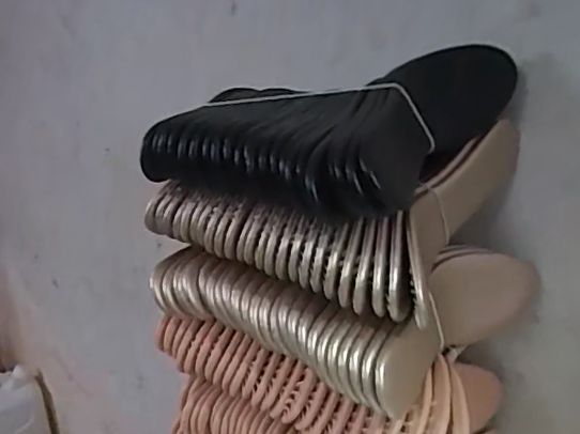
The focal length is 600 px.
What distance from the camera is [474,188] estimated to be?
48.4 centimetres

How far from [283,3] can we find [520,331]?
46.0 cm

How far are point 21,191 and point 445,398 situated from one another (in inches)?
53.46

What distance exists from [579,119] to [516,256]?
0.434 feet

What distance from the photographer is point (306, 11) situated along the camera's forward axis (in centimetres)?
74.9

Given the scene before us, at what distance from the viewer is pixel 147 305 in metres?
1.300

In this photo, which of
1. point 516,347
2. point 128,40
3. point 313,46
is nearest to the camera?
point 516,347

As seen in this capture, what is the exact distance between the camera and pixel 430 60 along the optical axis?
1.530ft

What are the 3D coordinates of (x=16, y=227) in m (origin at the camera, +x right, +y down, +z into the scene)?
(-0.719, 0.027, 1.572)

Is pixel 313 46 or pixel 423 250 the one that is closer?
pixel 423 250

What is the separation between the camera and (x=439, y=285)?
0.484 m

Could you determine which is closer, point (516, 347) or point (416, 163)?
point (416, 163)

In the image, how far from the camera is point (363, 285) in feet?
1.323

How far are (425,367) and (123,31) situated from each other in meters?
0.731

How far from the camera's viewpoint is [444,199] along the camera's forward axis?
1.531 feet

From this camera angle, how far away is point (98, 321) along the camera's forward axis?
4.635 feet

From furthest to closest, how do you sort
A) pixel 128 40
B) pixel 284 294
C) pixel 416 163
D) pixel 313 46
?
pixel 128 40 → pixel 313 46 → pixel 284 294 → pixel 416 163

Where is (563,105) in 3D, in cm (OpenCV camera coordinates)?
(21.2, -8.7, 46.5)

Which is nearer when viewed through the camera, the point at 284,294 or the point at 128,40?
the point at 284,294

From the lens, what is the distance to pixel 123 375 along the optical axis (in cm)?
143.0

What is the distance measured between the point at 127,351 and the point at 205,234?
1011 millimetres

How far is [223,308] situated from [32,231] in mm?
1208

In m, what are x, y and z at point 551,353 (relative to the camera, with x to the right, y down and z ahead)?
(0.236, 0.123, 0.540)
